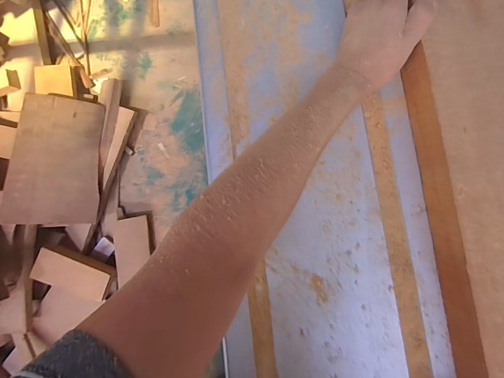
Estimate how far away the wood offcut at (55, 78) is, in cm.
108.7
